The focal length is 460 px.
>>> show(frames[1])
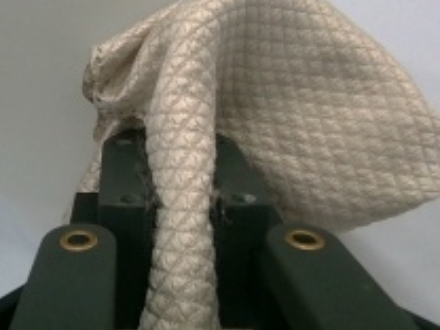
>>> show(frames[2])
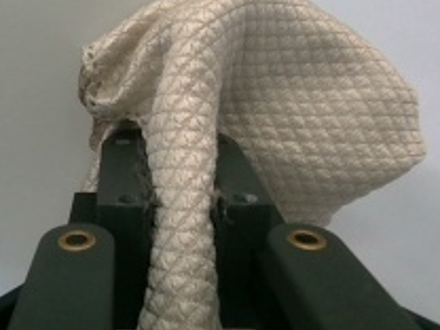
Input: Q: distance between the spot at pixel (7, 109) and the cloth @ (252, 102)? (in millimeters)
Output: 62
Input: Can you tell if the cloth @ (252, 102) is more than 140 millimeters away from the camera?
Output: No.
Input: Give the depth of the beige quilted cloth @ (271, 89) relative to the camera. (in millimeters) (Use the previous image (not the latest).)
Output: 102
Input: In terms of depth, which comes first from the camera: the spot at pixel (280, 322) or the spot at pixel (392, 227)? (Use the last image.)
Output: spot at pixel (280, 322)
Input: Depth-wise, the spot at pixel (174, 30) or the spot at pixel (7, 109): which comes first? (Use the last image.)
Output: spot at pixel (174, 30)
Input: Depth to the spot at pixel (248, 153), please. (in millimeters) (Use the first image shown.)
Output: 109
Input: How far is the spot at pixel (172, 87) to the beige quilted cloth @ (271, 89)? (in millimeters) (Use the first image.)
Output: 27
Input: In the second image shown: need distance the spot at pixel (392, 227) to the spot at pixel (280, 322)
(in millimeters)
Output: 113
